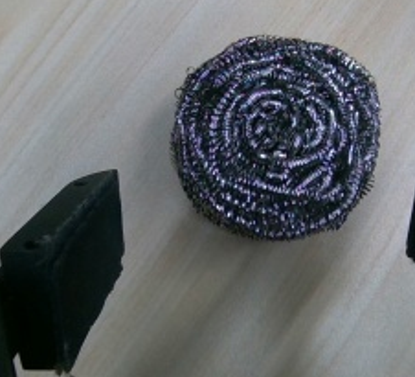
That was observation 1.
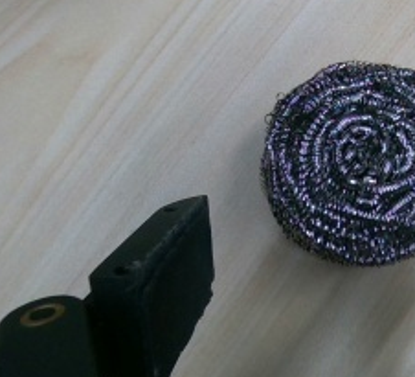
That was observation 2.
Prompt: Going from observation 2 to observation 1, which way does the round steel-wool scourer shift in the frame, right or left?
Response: left

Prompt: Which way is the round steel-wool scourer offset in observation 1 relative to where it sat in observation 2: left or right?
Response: left

